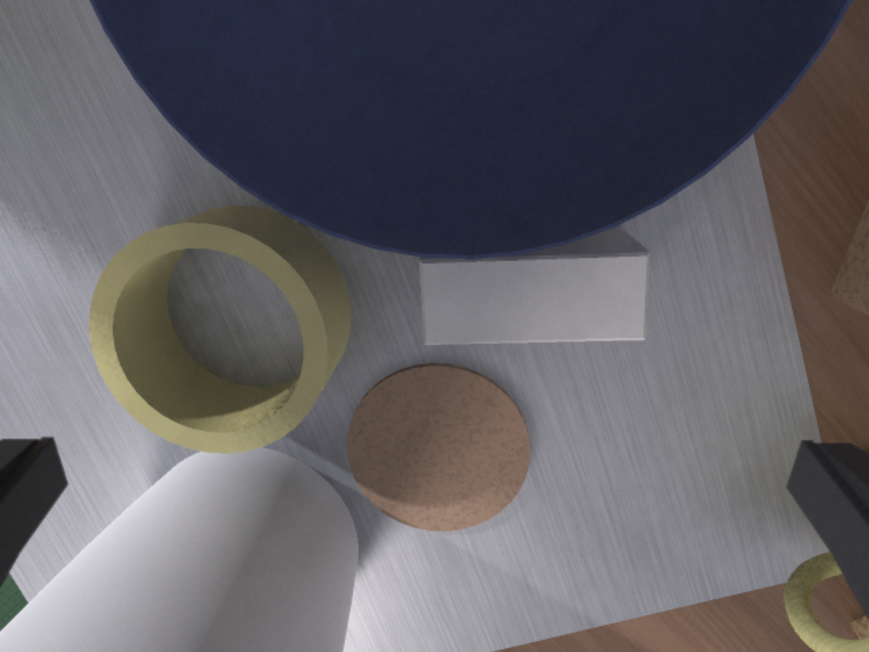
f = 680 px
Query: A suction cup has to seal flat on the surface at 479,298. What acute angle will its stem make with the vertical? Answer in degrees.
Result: roughly 0°
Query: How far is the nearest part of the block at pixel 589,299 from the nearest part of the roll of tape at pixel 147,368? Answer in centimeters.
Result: roughly 3.7 cm
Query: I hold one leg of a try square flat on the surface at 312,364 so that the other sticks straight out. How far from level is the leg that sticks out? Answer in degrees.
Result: roughly 90°
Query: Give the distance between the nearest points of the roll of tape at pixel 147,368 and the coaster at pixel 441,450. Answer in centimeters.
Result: roughly 1.9 cm
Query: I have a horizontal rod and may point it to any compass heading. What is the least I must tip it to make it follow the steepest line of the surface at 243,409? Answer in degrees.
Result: roughly 90°
